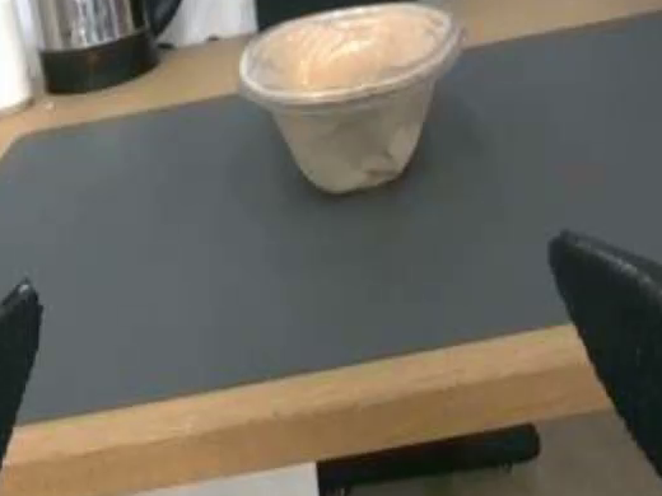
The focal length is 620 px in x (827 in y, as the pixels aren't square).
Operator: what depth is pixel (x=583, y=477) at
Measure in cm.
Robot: 149.7 cm
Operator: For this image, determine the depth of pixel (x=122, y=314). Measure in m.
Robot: 0.326 m
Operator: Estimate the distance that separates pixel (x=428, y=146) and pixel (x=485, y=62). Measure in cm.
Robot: 18.3 cm
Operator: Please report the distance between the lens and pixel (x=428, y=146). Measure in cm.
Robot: 46.1 cm
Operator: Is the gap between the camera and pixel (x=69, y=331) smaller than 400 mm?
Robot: yes
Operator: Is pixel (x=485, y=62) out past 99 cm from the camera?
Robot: no
